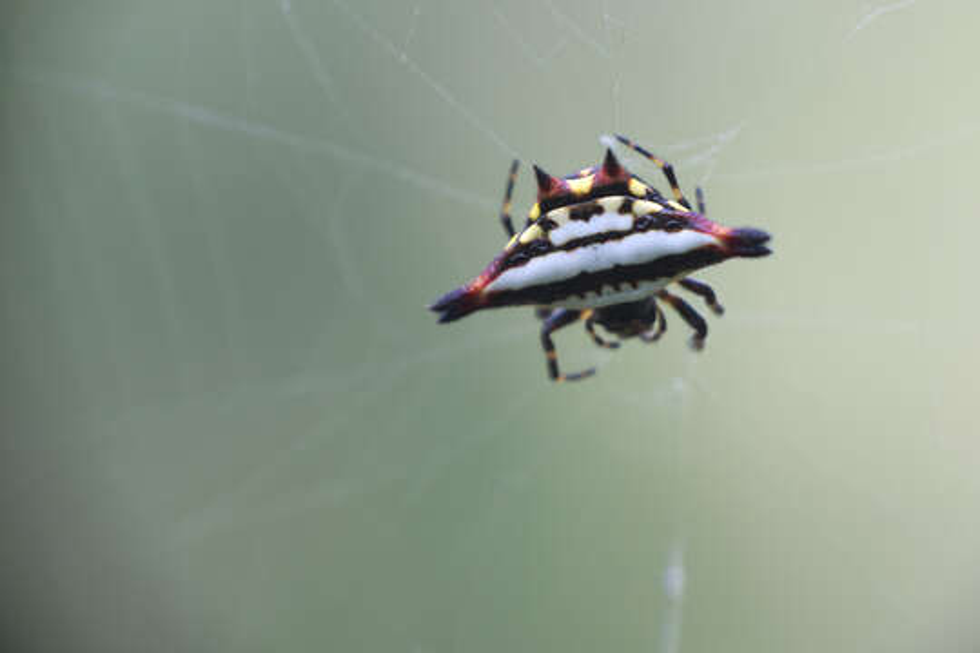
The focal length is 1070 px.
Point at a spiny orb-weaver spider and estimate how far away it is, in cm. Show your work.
Location: (605, 256)
Endpoints: (431, 307), (768, 234)
Apparent size = √((768 - 431)² + (307 - 234)²) = 345 px
Actual size ≈ 1.2 cm
Depth = focal length · actual size / apparent size = 1070 · 1.2 / 345 = 3.7 cm
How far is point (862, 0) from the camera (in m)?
0.054
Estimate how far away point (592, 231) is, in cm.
3.8
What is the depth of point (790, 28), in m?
0.057
